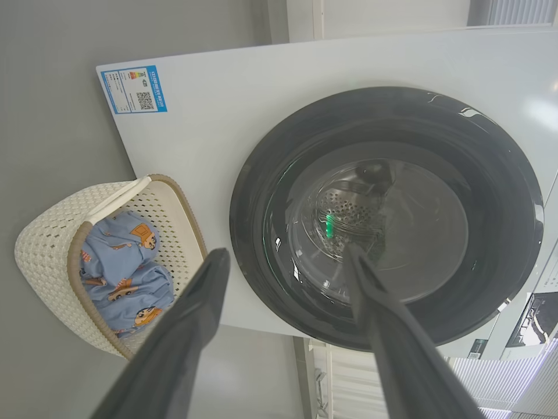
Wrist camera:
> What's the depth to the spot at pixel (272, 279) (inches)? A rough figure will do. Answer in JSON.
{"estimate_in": 21}
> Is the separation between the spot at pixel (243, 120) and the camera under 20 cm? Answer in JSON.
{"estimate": false}
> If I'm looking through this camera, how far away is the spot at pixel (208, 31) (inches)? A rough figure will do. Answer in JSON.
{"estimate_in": 30}
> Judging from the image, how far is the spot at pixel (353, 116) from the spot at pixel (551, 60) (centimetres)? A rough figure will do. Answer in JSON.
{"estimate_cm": 23}
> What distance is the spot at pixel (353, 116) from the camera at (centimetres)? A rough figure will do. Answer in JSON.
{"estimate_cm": 36}
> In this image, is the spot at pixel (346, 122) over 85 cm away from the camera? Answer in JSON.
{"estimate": false}
